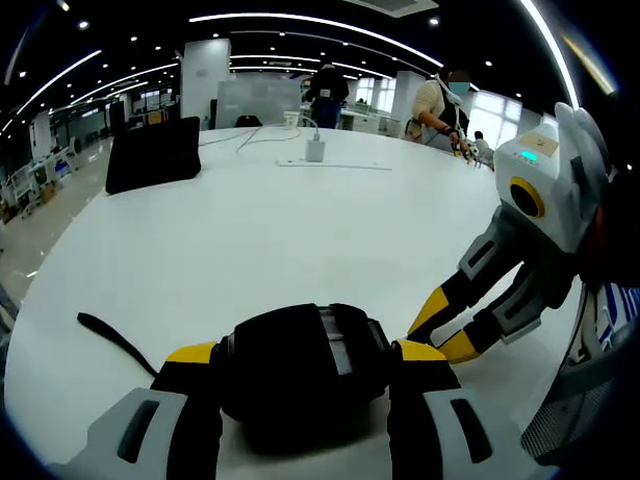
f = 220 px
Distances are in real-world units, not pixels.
how far between the point at <186, 233> and the point at <234, 243>
Answer: 7.3 cm
Between the point at <218, 151> and the point at <158, 118>, what's the distance?
Answer: 526.8 cm
Straight-line distance, the point at <221, 77> to the point at <266, 96>?
Answer: 423.4 cm
Is it more than 10 cm from the camera to the point at <234, 243>?
Answer: yes
hey which is further back, the point at <221, 77> or the point at <266, 96>
Answer: the point at <221, 77>
What is the depth value of the point at <455, 218>?
Answer: 39.4 cm
